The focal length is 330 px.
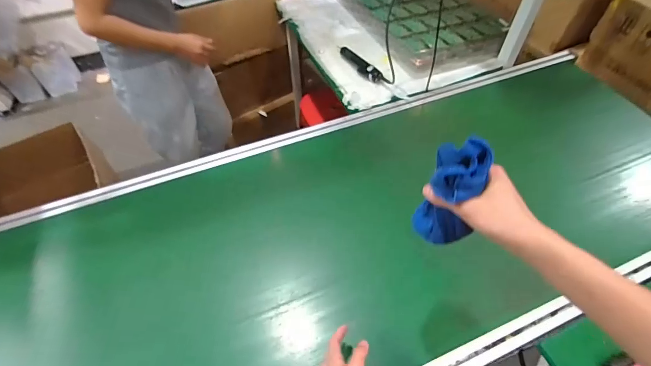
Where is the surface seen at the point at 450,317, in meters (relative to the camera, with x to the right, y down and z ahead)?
(0.234, 0.252, 0.625)

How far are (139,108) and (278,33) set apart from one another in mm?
733

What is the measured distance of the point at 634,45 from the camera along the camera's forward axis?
1122 mm

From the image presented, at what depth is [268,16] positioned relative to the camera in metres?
1.45

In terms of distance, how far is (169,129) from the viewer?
3.942 feet

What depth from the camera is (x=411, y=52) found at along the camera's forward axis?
1103 millimetres

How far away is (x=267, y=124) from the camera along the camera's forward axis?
183.5cm

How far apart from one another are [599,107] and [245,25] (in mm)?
1318

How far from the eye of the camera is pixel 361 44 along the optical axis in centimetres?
116.6

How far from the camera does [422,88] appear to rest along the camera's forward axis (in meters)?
1.01

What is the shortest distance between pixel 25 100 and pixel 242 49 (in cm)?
165.3

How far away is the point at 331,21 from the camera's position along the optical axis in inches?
50.07

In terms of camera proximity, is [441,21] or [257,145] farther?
[441,21]

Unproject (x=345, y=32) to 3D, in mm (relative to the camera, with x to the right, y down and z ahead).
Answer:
(73, -551, 1226)

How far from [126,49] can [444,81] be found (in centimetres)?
96.4

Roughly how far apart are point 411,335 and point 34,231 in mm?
868

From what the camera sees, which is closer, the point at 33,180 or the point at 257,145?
the point at 257,145

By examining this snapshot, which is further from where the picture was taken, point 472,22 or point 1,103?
point 1,103

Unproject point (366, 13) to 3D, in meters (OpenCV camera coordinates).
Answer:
(0.153, -0.637, 1.254)

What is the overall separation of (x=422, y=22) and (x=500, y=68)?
309 mm

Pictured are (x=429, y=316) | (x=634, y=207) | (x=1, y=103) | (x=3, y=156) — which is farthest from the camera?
(x=1, y=103)

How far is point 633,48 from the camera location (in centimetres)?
112.9

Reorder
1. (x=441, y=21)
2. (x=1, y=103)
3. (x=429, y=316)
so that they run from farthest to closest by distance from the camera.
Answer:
(x=1, y=103)
(x=441, y=21)
(x=429, y=316)
